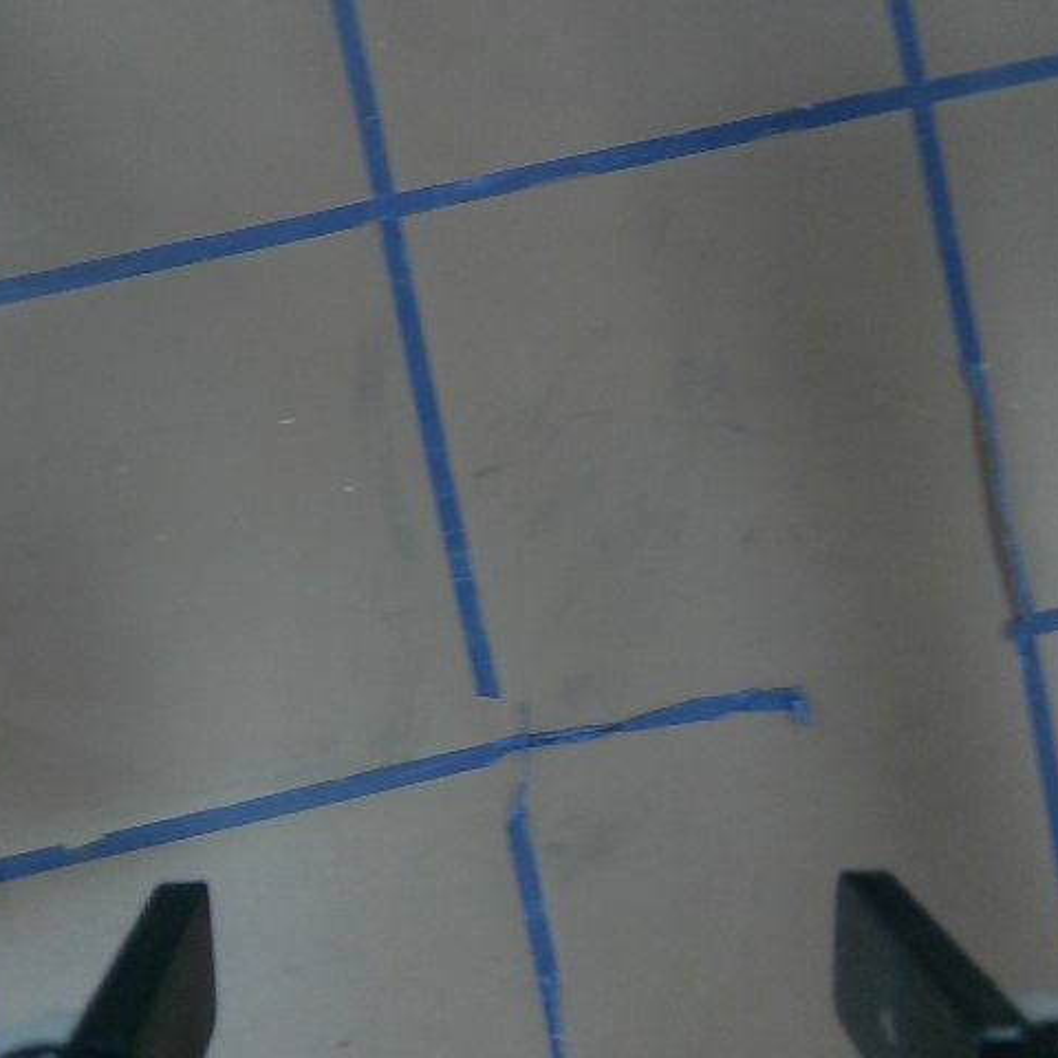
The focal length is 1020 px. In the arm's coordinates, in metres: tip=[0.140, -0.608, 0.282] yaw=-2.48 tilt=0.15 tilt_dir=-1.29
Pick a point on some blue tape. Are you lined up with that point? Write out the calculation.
Blue tape: at (448, 538)
Going straight down, the gripper lands at: (439, 690)
Error right in the picture: about 0.005 m
Error up in the picture: about 0.066 m
Picture right, in the arm's axes = (cos(yaw), sin(yaw)) = (cos(-2.48), sin(-2.48)) = (-0.789, -0.614)
Picture up, in the arm's axes = (-sin(yaw), cos(yaw)) = (0.614, -0.789)
Move = error right * picture right + error up * picture up = 0.005 * (-0.789, -0.614) + 0.066 * (0.614, -0.789) = (0.037, -0.055) m
Target = tip + move = (0.140, -0.608) + (0.037, -0.055) = (0.177, -0.663) m
Distance to move = sqrt(0.037^2 + (-0.055)^2) = 0.066 m
Lined up (within 0.02 m)? 0.066 >= 0.02, so no
